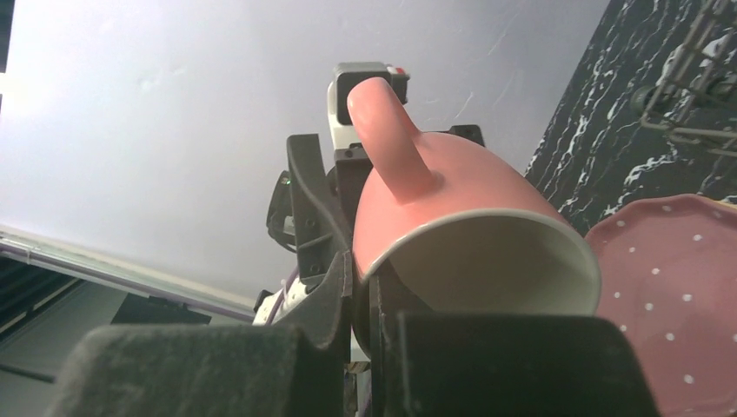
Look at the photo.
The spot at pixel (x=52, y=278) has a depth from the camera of 128 inches.
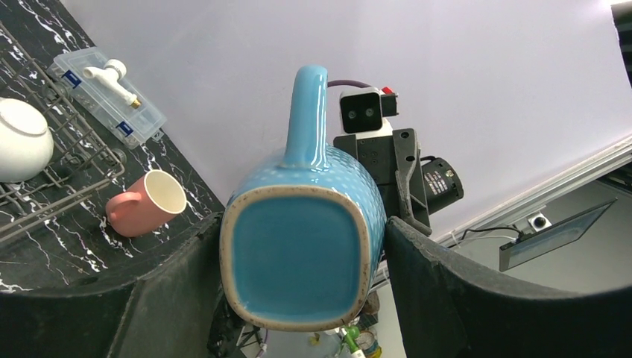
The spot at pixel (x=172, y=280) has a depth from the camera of 3 inches.
